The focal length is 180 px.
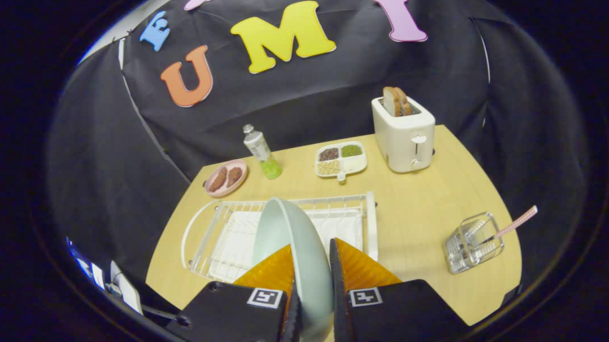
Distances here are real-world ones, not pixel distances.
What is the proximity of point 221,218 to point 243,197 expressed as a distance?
11.6cm

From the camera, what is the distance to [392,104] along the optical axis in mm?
427

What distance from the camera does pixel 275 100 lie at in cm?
68.5

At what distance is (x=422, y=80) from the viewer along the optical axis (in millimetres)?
545

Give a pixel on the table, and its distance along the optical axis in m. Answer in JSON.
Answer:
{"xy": [415, 216], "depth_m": 0.353}

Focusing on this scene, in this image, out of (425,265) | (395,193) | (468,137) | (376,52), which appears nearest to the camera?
(425,265)

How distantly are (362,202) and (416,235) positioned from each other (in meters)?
0.165

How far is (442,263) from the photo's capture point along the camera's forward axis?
0.231 meters

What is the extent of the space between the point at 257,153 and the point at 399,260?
0.500 meters

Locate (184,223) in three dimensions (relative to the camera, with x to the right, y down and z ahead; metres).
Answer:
(-0.477, 0.235, 0.569)

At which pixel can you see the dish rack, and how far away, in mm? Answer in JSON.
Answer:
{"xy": [238, 239], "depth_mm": 427}

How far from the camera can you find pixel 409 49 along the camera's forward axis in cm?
45.6

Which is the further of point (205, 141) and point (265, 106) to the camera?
point (205, 141)

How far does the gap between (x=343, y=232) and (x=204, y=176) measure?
2.433 ft

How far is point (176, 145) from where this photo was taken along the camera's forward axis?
839mm

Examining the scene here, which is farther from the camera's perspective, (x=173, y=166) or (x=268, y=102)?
(x=173, y=166)

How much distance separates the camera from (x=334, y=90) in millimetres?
637

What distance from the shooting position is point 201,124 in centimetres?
76.3

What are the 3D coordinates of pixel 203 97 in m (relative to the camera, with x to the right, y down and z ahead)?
(-0.471, -0.377, 0.670)
